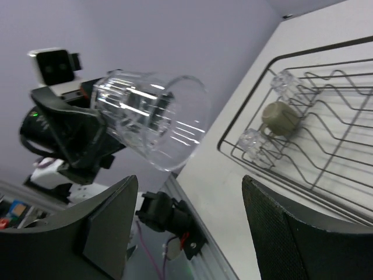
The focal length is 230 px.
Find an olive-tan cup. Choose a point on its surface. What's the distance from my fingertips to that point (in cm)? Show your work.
Where the fingertips would meet: at (189, 171), depth ≈ 14.9 cm
Olive-tan cup: at (280, 118), depth ≈ 46.9 cm
Ahead = object depth - fingertip depth = 46.9 - 14.9 = 32.0 cm
Right of the fingertips ≈ 18.4 cm
Down from the fingertips ≈ -6.9 cm
Distance = √(ahead² + right² + down²) = √(32.0² + 18.4² + (-6.9)²) = 37.6 cm
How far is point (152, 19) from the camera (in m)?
0.727
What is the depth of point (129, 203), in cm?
12.3
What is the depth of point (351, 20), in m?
0.538
